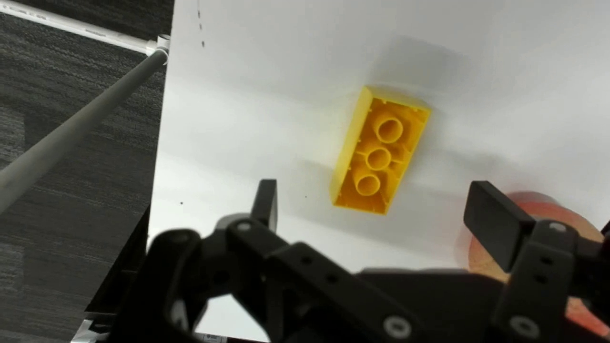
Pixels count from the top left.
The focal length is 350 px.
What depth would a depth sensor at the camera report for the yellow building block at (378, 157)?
Looks like 0.19 m.
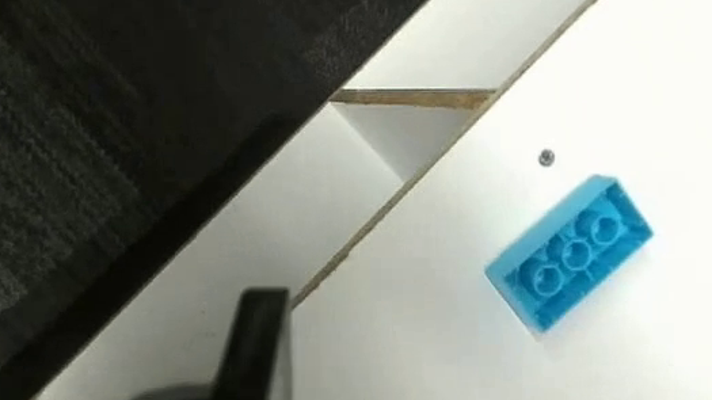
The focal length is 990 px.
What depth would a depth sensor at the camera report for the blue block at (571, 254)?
Looks like 0.42 m.
